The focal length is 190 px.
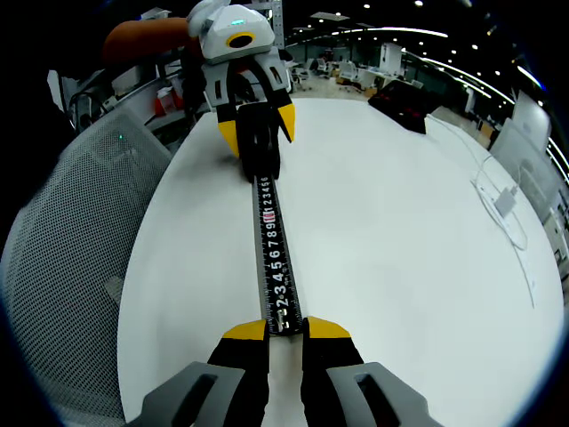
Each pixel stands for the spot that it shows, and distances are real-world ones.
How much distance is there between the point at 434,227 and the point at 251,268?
20.8cm

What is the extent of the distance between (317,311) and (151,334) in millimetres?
145

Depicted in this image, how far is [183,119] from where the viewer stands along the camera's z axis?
88.8 centimetres

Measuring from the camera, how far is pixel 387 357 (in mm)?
103

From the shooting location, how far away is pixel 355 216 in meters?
0.19

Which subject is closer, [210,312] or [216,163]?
[210,312]

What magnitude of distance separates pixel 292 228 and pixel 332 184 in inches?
3.14

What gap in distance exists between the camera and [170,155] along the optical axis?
309mm

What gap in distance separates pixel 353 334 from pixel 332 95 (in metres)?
3.41

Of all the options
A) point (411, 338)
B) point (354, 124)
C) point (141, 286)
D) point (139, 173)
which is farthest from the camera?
point (354, 124)

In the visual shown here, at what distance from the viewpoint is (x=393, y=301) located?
0.428ft

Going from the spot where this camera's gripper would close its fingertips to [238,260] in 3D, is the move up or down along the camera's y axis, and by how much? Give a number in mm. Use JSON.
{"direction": "up", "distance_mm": 32}

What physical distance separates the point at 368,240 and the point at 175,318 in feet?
0.61

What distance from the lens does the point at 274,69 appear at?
16.4 centimetres

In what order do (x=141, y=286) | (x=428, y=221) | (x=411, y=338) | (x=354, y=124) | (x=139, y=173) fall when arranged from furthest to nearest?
(x=354, y=124) > (x=139, y=173) > (x=428, y=221) > (x=141, y=286) > (x=411, y=338)

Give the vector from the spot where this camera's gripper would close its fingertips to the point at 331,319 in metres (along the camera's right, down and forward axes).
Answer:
(0.029, 0.008, 0.001)

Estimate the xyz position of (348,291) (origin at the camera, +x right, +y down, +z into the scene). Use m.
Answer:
(0.050, 0.052, 0.139)

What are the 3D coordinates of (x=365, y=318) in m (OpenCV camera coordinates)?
(0.061, 0.071, 0.125)

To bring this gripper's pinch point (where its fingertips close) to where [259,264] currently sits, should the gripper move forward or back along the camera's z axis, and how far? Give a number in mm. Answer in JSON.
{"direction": "forward", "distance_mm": 29}

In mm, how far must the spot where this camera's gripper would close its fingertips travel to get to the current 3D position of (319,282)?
34

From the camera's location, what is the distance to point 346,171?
0.23m

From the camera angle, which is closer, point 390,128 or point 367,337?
point 367,337

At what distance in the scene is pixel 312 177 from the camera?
0.737 feet

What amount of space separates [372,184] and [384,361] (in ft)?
0.64

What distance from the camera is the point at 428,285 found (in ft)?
0.44

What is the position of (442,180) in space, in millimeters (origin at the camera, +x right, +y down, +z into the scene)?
(259, -76, 227)

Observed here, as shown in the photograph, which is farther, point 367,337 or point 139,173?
point 139,173
